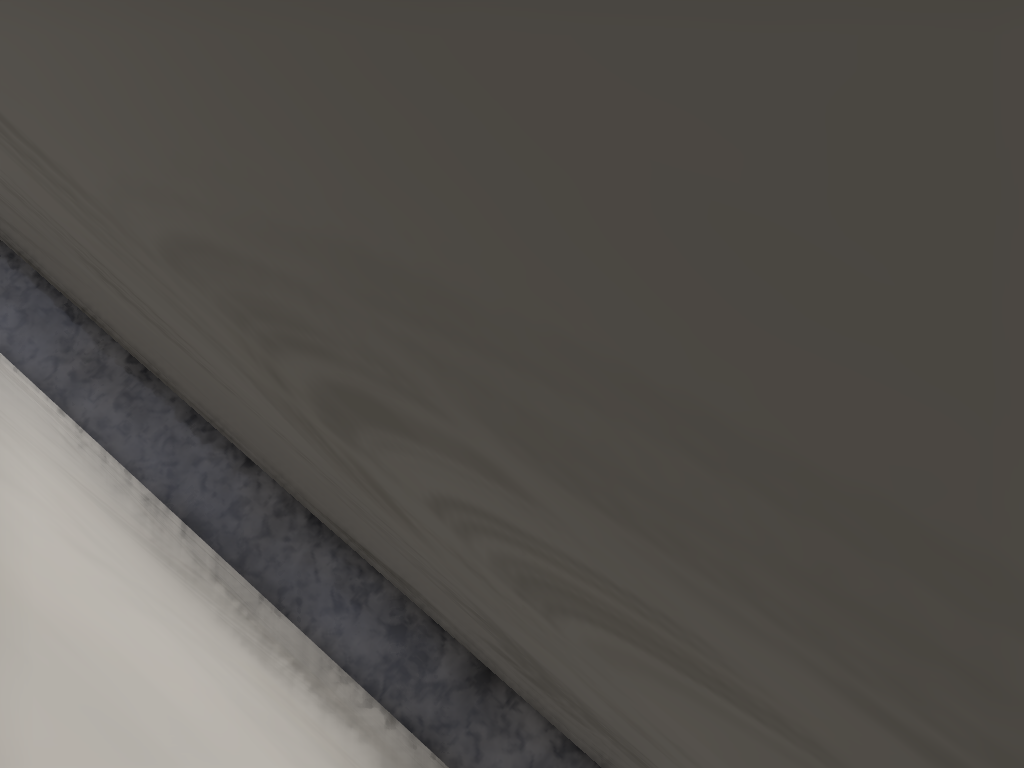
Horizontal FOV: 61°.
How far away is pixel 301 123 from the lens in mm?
294

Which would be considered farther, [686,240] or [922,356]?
[686,240]

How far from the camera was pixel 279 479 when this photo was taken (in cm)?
150.3

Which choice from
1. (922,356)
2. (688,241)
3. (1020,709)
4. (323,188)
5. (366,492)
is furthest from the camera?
(366,492)

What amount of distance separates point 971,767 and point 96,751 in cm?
29.7

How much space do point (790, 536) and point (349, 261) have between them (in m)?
0.208

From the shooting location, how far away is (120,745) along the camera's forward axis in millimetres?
189

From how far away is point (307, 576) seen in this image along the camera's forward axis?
1.531m

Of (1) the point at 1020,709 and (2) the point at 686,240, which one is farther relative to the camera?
(1) the point at 1020,709

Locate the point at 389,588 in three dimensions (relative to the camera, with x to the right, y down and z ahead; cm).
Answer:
(-21.5, 36.0, 152.7)

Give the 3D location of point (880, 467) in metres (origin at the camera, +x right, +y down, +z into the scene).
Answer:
(0.090, 0.020, 0.211)

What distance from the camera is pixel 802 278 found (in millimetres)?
179

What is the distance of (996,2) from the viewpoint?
113mm

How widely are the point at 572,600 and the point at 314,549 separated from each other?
3.470 ft

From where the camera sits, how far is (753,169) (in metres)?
0.165

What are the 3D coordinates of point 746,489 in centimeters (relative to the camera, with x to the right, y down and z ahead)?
(7.3, 3.3, 27.1)

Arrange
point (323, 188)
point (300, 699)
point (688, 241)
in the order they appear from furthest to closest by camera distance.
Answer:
point (300, 699), point (323, 188), point (688, 241)

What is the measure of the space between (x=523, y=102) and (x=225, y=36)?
0.448ft

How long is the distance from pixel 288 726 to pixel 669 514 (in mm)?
214

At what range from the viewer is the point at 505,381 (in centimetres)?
34.8

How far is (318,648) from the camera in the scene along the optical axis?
143.4cm

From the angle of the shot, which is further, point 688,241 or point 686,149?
point 688,241
